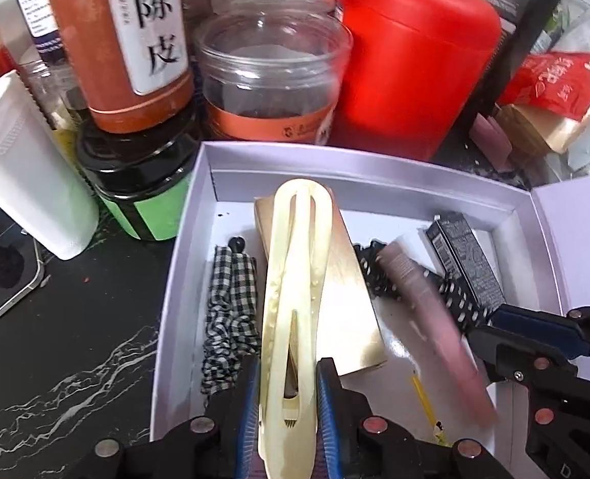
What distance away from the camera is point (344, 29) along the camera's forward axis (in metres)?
0.142

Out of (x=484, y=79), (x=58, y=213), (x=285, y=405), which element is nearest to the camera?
(x=285, y=405)

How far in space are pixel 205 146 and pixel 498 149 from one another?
260mm

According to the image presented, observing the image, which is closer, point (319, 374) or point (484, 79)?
point (319, 374)

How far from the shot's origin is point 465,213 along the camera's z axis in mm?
205

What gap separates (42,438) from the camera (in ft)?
0.402

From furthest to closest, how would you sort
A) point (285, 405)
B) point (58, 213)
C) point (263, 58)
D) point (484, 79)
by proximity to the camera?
point (484, 79) → point (58, 213) → point (263, 58) → point (285, 405)

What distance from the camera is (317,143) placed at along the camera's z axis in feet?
0.604

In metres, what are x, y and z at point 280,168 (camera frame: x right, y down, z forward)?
(-0.008, -0.042, 0.179)

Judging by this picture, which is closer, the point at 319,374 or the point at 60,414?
the point at 319,374

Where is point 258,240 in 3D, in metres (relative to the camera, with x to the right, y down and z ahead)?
(-0.023, 0.000, 0.197)

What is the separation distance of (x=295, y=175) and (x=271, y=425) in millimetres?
136

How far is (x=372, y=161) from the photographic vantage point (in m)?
0.173

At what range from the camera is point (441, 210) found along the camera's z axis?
0.204m

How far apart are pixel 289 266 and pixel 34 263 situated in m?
0.201

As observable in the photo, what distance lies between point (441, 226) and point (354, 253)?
80 mm

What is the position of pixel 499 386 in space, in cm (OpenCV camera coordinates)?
(14.2, 9.5, 16.3)

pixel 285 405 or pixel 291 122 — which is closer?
pixel 285 405

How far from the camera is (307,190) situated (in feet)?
0.382

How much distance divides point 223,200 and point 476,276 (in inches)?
6.88

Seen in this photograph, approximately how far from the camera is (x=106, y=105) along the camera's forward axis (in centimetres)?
11.8

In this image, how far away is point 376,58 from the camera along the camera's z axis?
0.151 meters

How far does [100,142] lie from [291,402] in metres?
0.153
